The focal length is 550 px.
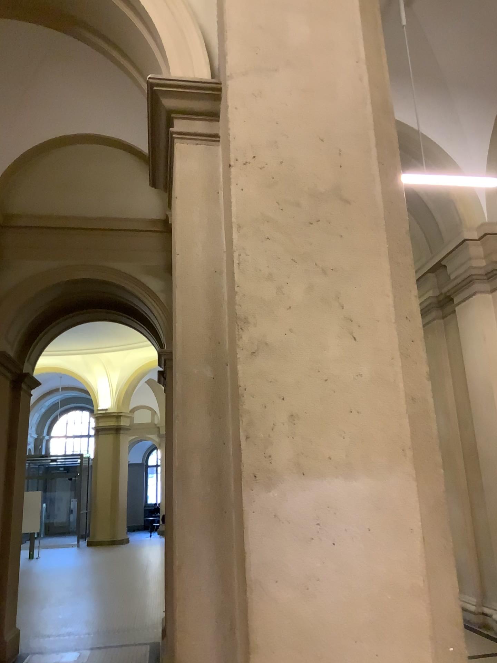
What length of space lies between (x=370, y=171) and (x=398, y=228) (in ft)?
0.78

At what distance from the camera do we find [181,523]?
1.72 m

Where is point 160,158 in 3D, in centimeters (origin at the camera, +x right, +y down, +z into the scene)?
(-32, -62, 205)

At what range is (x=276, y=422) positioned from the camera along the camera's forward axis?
1.65m

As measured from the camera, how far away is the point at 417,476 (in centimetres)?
175

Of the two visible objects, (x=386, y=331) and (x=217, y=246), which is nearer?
(x=386, y=331)

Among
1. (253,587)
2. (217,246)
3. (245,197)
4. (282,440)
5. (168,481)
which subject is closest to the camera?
(253,587)

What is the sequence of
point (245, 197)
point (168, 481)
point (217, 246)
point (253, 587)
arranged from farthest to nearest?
point (217, 246) → point (245, 197) → point (168, 481) → point (253, 587)

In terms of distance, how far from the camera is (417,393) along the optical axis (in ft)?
6.35

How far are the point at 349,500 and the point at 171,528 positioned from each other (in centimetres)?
56

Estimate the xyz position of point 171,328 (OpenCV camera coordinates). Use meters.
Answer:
(-0.26, 0.02, 1.89)

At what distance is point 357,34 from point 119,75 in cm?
129

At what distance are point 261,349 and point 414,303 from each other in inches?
28.2

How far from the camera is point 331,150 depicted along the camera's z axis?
1962mm

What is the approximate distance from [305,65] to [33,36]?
1579 mm

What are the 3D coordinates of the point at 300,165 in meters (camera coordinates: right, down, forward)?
(0.18, -0.55, 1.92)

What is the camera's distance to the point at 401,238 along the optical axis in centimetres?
206

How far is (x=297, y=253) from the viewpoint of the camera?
1.83 meters

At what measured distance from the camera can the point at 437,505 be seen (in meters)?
1.74

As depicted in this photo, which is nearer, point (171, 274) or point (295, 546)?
point (295, 546)

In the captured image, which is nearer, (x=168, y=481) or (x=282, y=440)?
(x=282, y=440)

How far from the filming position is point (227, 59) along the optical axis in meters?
2.08

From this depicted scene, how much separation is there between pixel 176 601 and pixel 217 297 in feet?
3.23
